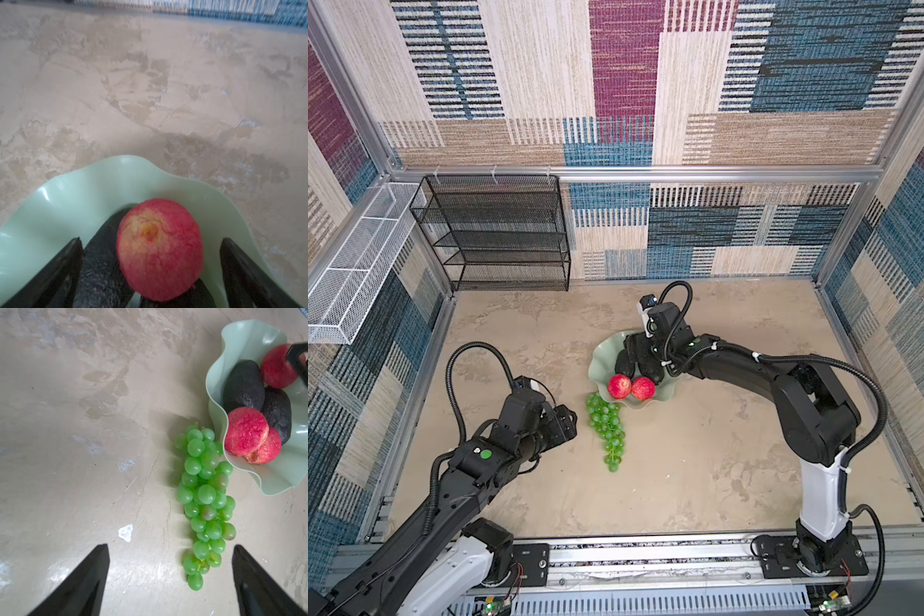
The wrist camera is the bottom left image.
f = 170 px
(1) Is the fruit bowl at pixel <286, 468> on the left or right of the gripper as seen in the photo?
Solution: Right.
(2) the depth at the fruit bowl at pixel <286, 468>? Round it. Write numbers in words.
Solution: Twenty-eight centimetres.
